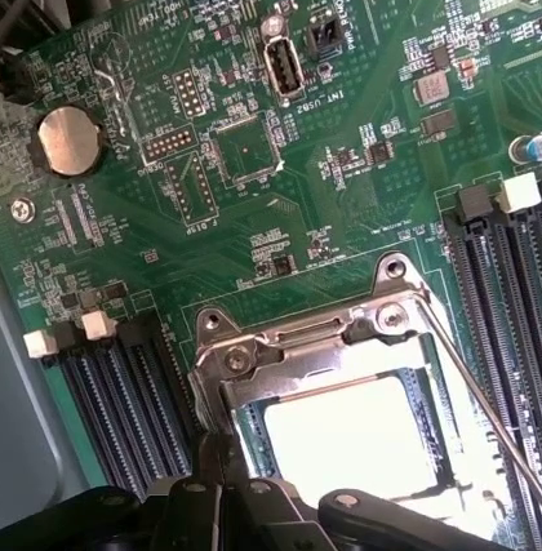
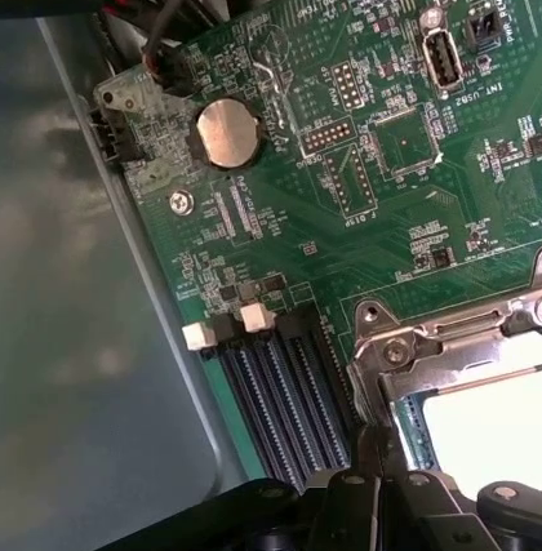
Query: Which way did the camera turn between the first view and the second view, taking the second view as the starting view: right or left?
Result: right
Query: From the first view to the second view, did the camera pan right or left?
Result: left
